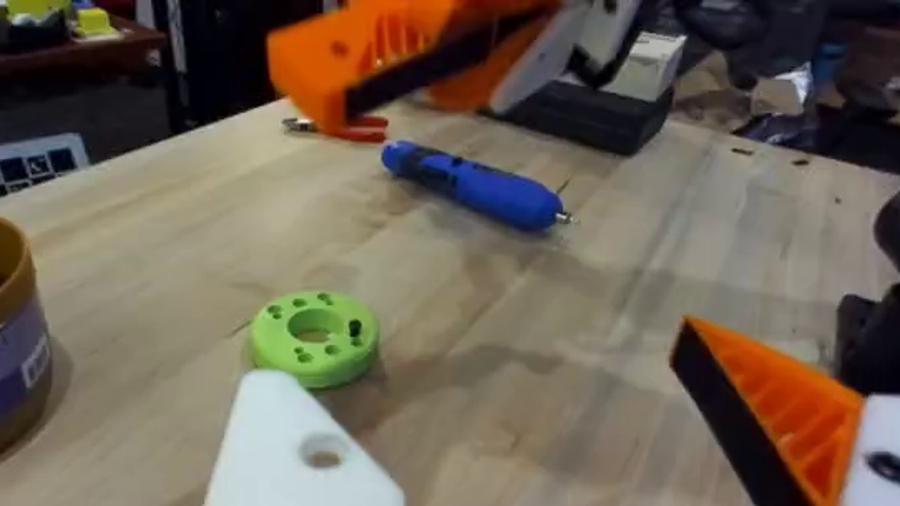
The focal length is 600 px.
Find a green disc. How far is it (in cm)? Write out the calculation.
Position in the image: (313, 325)
Opposite edges: (251, 339), (377, 339)
Size in the image = 377 − 251 = 126 px
True size ≈ 8.5 cm
Distance from the camera = focal length × true size ÷ size in the image = 600 × 8.5 ÷ 126 = 40.5 cm
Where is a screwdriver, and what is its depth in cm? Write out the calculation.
Position in the image: (494, 191)
Opposite edges: (469, 206), (486, 166)
Size in the image = √((486 − 469)² + (206 − 166)²) = 43 px
True size ≈ 4.2 cm
Distance from the camera = focal length × true size ÷ size in the image = 600 × 4.2 ÷ 43 = 58.6 cm
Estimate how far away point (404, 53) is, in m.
0.228
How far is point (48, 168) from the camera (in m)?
1.473
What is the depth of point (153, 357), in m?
0.415
